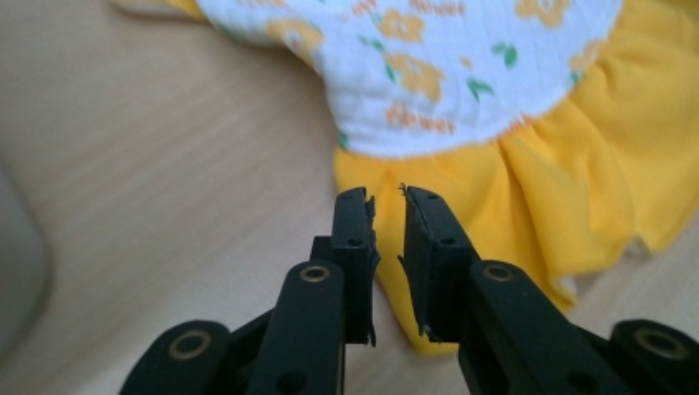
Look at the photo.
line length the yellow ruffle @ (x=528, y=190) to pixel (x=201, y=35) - 7 inches
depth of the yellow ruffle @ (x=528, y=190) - 6 inches
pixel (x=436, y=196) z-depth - 4 inches
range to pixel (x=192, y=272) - 5 inches
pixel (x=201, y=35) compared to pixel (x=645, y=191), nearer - Pixel (x=645, y=191)
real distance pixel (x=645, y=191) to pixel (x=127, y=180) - 9 inches
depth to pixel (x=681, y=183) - 6 inches
